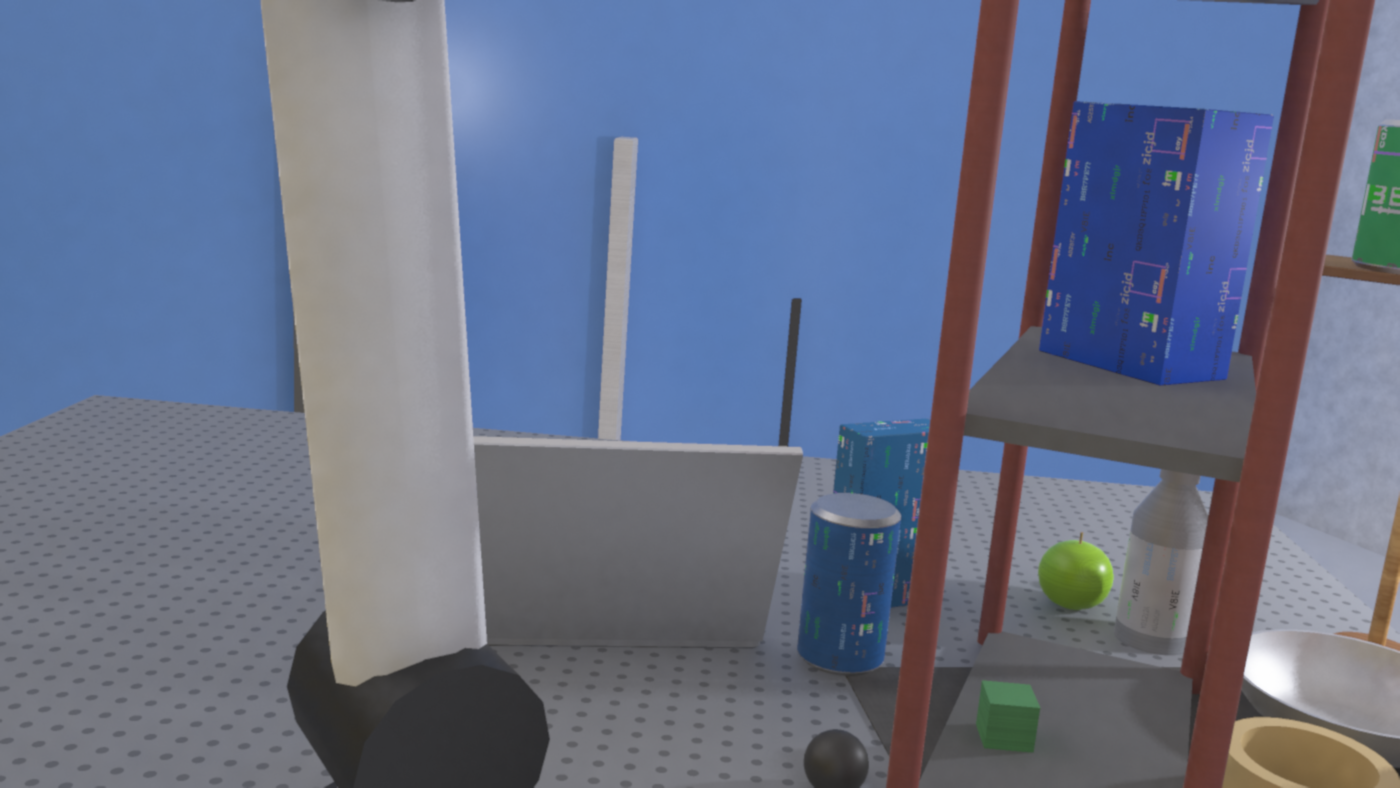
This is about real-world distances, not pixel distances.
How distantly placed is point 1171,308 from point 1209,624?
0.299 meters

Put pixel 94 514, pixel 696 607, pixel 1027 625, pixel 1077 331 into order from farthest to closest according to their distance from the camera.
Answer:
pixel 94 514
pixel 1027 625
pixel 696 607
pixel 1077 331

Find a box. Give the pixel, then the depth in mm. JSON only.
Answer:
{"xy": [1154, 239], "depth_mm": 733}

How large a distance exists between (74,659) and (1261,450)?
2.502ft

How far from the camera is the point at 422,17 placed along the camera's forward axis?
1.661ft

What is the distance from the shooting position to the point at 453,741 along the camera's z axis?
0.575 m

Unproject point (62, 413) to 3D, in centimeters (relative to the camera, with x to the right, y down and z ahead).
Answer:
(-73.0, 2.2, 141.0)

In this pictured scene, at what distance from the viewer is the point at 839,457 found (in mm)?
1016

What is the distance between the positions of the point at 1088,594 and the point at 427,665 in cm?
65.2

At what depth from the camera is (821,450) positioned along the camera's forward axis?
345.4cm

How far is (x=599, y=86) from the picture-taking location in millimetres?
2911

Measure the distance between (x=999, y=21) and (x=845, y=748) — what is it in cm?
42.1

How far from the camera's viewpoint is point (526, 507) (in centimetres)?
83.4

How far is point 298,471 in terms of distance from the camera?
1.271 m

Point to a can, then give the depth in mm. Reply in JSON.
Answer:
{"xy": [848, 583], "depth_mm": 885}

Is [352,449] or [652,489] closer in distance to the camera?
[352,449]

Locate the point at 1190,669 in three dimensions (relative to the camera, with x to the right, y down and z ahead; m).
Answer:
(0.365, 0.205, 0.915)

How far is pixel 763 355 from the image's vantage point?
3293 mm

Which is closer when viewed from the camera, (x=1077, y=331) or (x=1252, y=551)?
(x=1252, y=551)
